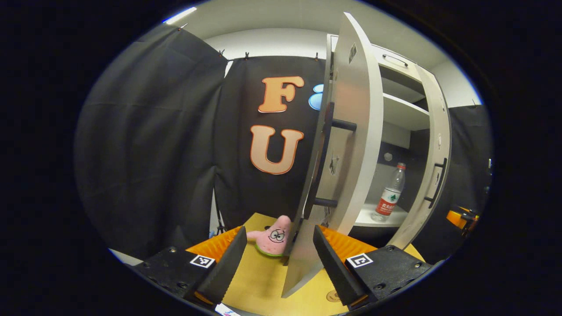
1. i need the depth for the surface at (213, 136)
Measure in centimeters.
around 83.0 cm
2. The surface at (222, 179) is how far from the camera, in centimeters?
around 89.1 cm
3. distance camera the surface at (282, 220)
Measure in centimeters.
around 52.4 cm
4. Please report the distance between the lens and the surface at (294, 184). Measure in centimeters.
around 84.6 cm
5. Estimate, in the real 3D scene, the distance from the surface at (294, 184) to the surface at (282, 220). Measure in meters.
around 0.348 m
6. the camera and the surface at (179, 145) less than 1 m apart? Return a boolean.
true
